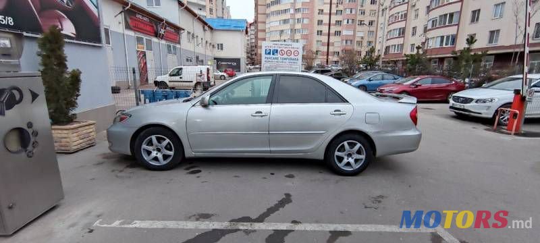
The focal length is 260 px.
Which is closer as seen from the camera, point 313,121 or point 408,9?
point 313,121

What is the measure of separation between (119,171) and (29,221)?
1.40 meters

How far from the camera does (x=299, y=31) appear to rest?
6706 cm

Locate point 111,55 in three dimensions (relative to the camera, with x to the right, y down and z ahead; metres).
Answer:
(-9.53, -3.99, 15.36)

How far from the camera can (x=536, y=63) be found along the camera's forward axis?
21.8 m

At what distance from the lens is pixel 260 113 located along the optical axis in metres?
3.73

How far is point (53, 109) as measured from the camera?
4.72m

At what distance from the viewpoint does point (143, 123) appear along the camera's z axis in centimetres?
381

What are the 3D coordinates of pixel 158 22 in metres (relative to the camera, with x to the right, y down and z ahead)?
(-9.29, -8.28, 21.44)

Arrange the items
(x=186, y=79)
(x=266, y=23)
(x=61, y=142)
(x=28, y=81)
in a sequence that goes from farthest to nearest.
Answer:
1. (x=266, y=23)
2. (x=186, y=79)
3. (x=61, y=142)
4. (x=28, y=81)

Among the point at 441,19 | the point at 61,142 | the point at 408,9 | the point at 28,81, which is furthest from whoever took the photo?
the point at 408,9

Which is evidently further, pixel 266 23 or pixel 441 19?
pixel 266 23

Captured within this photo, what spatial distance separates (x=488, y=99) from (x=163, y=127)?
8863mm

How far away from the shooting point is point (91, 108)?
20.5 ft

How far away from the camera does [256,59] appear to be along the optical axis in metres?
75.9

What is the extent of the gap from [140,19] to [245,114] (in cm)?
1913

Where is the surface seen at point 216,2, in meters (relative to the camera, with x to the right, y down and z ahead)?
(-15.18, -33.70, 72.44)

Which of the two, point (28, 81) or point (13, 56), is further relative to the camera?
point (13, 56)

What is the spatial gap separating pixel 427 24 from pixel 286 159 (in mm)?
38425

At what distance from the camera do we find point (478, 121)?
835 centimetres

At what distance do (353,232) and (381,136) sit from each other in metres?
1.69

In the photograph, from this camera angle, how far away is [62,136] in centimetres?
475

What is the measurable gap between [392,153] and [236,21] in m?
46.8
